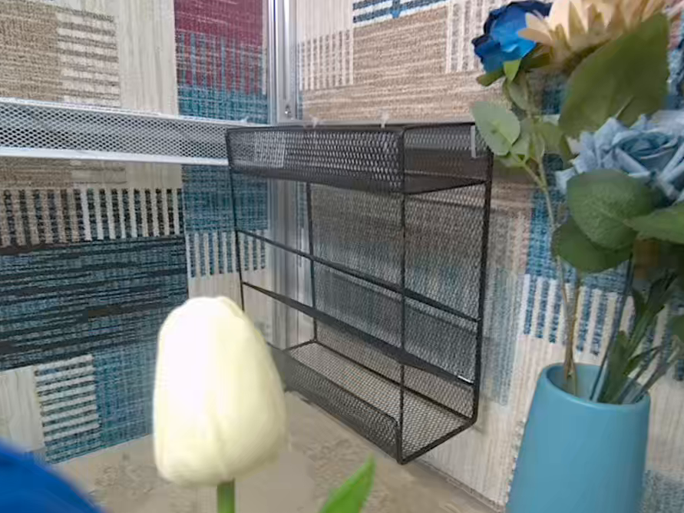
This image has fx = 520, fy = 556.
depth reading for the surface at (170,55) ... 73.2cm
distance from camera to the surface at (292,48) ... 80.8cm
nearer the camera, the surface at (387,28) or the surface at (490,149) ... the surface at (490,149)
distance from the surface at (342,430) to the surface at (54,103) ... 51.8cm
